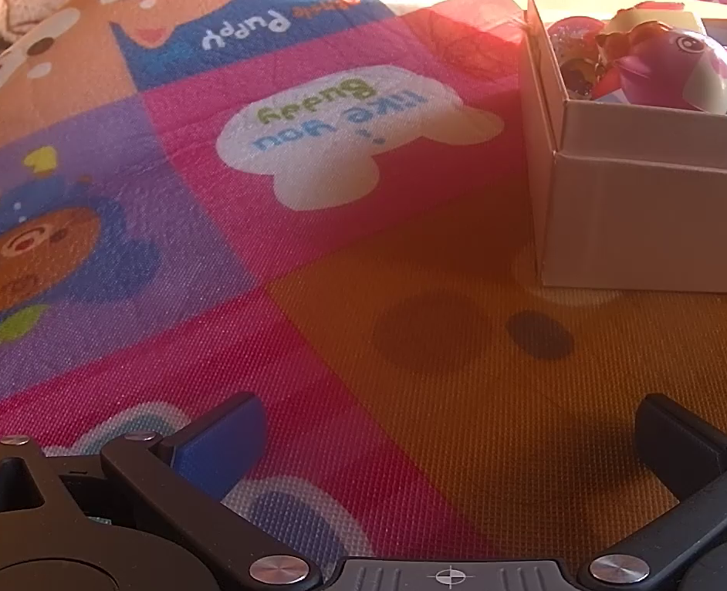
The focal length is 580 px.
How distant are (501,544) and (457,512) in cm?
1.4

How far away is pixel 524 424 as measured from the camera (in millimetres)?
152

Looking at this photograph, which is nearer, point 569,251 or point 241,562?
point 241,562

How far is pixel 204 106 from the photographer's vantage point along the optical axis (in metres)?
0.32

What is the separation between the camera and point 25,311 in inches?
8.13

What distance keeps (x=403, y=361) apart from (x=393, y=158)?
13.0 cm

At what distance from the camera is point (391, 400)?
6.45 inches

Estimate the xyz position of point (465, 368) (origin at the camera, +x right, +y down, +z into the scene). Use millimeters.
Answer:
(30, 22, 170)

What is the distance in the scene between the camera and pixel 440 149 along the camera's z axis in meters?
0.28

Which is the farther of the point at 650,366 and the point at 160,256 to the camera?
the point at 160,256

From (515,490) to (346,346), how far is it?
71mm

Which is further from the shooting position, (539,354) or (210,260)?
(210,260)

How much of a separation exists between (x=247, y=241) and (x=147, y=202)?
7.0 cm

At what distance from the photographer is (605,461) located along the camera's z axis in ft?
0.45

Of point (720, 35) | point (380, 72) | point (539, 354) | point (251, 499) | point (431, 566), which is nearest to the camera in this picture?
point (431, 566)

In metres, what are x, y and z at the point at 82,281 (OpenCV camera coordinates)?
(-0.117, -0.004, 0.219)

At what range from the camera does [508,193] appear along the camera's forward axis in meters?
0.24

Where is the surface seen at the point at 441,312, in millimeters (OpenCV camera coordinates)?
(25, 6, 189)

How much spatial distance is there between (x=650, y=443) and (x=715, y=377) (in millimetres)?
49

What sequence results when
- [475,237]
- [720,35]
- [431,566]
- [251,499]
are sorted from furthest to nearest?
[720,35]
[475,237]
[251,499]
[431,566]

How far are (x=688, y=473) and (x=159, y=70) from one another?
1.156 ft

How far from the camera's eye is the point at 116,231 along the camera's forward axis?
0.25 meters

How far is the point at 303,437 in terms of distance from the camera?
15.7 cm
